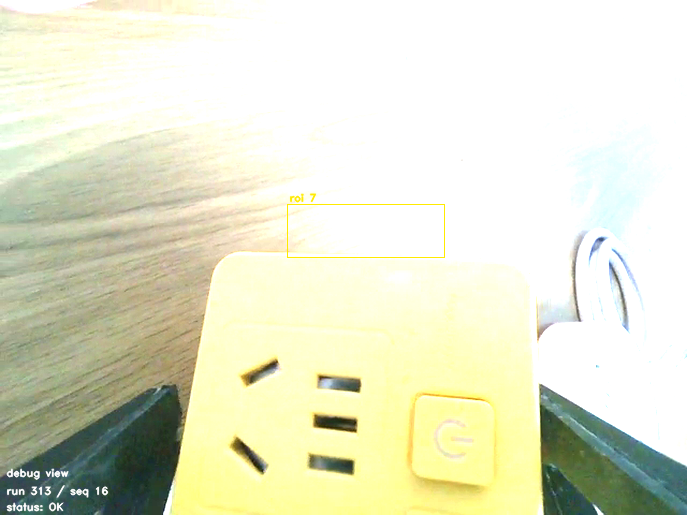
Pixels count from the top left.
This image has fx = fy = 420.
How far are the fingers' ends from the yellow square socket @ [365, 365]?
About 30 mm straight-line.

